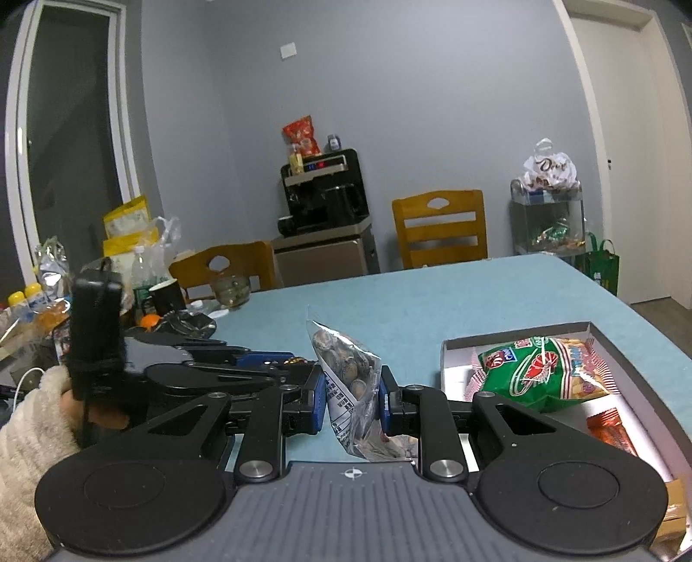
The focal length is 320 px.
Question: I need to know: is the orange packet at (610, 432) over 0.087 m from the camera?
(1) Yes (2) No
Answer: 1

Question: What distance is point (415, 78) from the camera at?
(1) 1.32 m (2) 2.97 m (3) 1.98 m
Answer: 1

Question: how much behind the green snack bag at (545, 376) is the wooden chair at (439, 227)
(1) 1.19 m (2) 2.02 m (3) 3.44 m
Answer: 1

